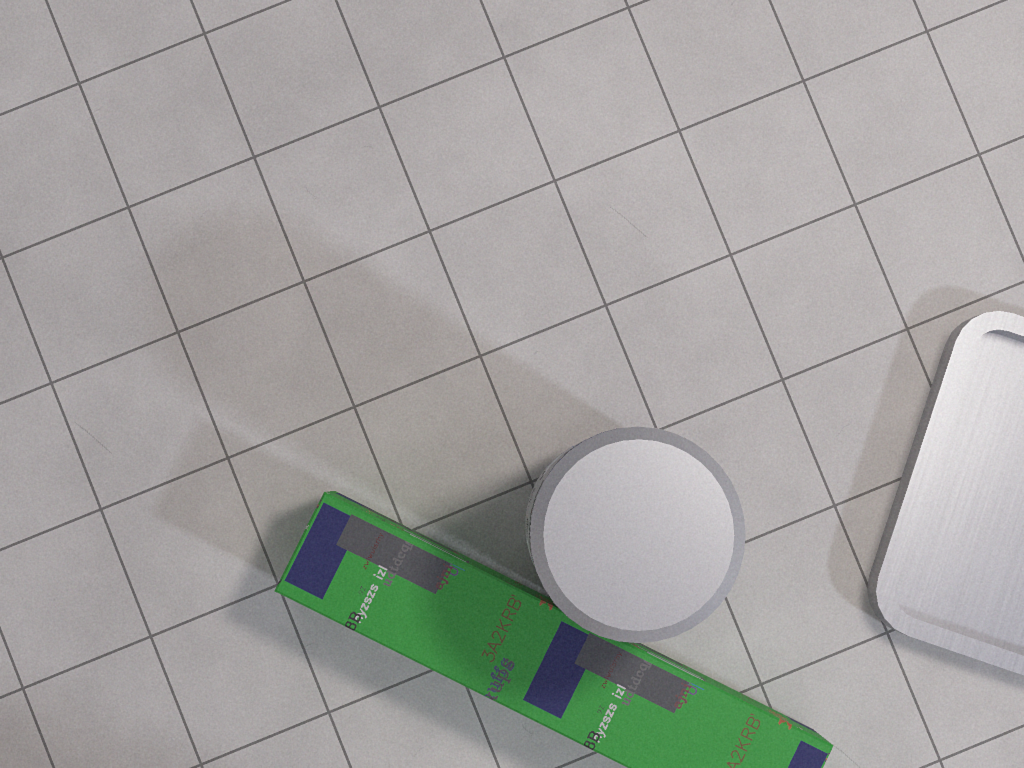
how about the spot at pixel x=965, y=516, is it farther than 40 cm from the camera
yes
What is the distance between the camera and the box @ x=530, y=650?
around 61.7 cm
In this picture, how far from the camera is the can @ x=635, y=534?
around 54.1 cm
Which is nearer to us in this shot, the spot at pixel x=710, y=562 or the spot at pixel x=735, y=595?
the spot at pixel x=710, y=562
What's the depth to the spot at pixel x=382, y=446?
around 66.4 cm
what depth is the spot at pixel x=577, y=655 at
around 61.7 cm
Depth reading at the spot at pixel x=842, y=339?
around 66.7 cm
